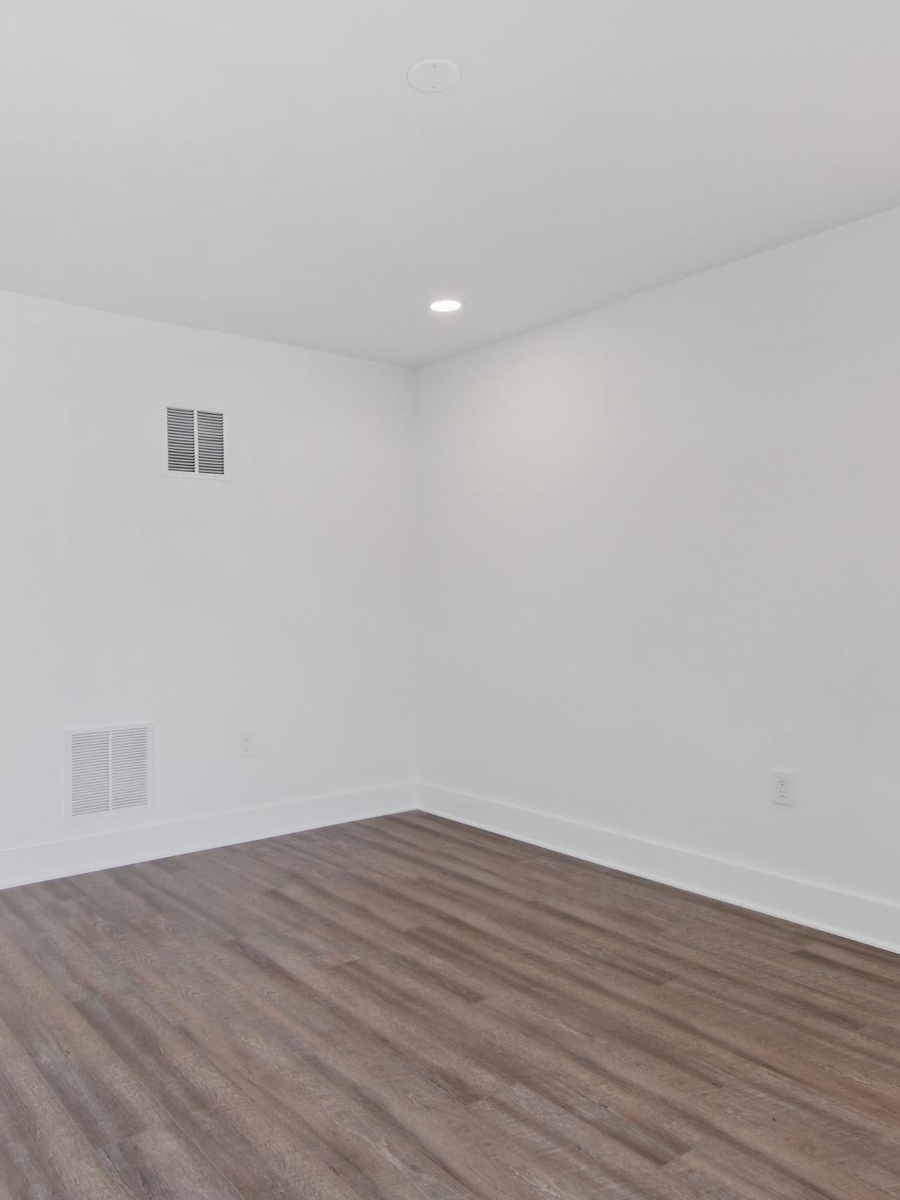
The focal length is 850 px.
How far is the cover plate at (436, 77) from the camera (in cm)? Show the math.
Edge pixels: (406, 75), (460, 75)
True span ≈ 13.3 cm
Span in pixels = 460 − 406 = 54 px
Depth = focal length × true span ÷ span in pixels = 850 × 13.3 ÷ 54 = 209.4 cm
